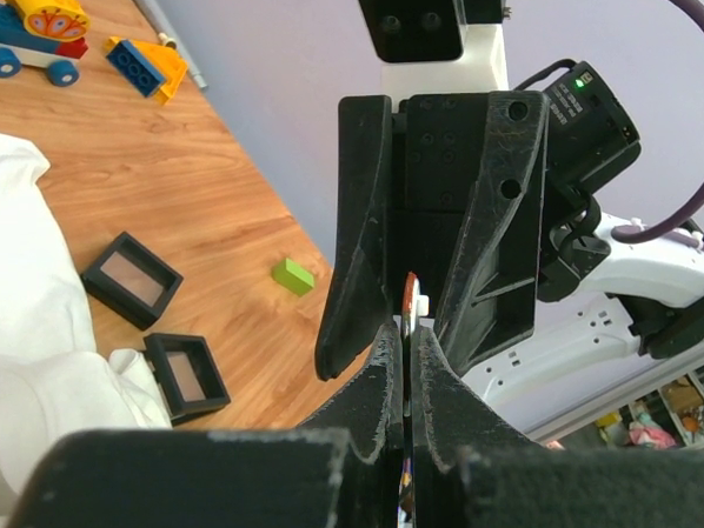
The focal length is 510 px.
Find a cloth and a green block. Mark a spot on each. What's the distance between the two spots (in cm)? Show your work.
Cloth: pixel (10, 380), depth ~ 24.3 cm
Green block: pixel (291, 276), depth ~ 66.7 cm
Offset in the image plane ~ 6.1 cm
Depth offset = 66.7 - 24.3 = 42.4 cm
Distance = sqrt(offset in the image plane**2 + depth offset**2) = sqrt(6.1**2 + 42.4**2) = 42.8 cm
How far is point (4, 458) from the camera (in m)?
0.224
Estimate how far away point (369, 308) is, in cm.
19.7
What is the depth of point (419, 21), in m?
0.214
